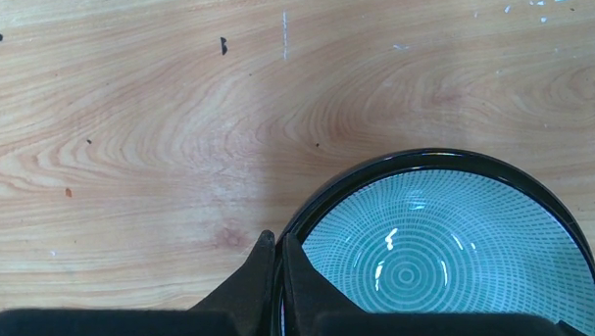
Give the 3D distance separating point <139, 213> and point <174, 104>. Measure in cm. roughly 5.9 cm
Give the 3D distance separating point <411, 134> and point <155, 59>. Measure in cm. roughly 13.1 cm
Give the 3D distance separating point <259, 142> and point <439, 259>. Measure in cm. roughly 9.9 cm
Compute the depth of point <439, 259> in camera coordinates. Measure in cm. roughly 17.9 cm
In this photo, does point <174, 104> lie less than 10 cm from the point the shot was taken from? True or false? false
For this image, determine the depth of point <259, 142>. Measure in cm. roughly 21.1 cm
